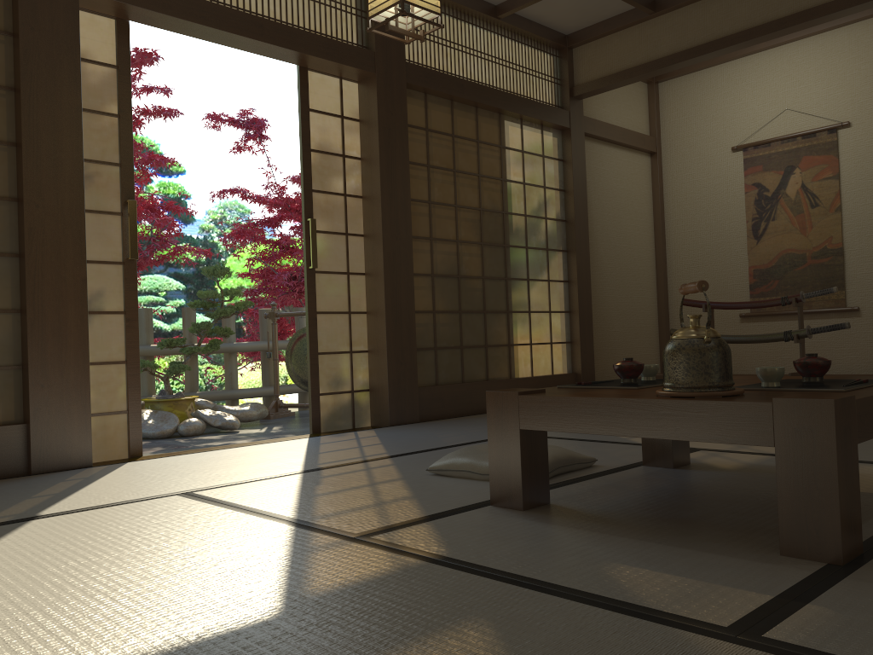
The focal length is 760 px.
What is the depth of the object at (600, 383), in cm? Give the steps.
Opposite edges: (577, 385), (616, 381)
Real size ~ 13.4 cm
Size in the image = sqrt((616 - 577)**2 + (385 - 381)**2) = 39 px
Depth = focal length * real size / size in the image = 760 * 13.4 / 39 = 261.1 cm
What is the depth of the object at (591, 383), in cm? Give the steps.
Opposite edges: (576, 384), (602, 382)
Real size ~ 9.0 cm
Size in the image = sqrt((602 - 576)**2 + (384 - 382)**2) = 26 px
Depth = focal length * real size / size in the image = 760 * 9.0 / 26 = 263.1 cm
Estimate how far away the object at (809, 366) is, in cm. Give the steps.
Opposite edges: (792, 362), (831, 362)
Real size ~ 11.2 cm
Size in the image = 831 - 792 = 39 px
Depth = focal length * real size / size in the image = 760 * 11.2 / 39 = 218.3 cm
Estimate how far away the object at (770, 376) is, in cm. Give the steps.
Opposite edges: (756, 372), (784, 372)
Real size ~ 7.9 cm
Size in the image = 784 - 756 = 28 px
Depth = focal length * real size / size in the image = 760 * 7.9 / 28 = 214.4 cm
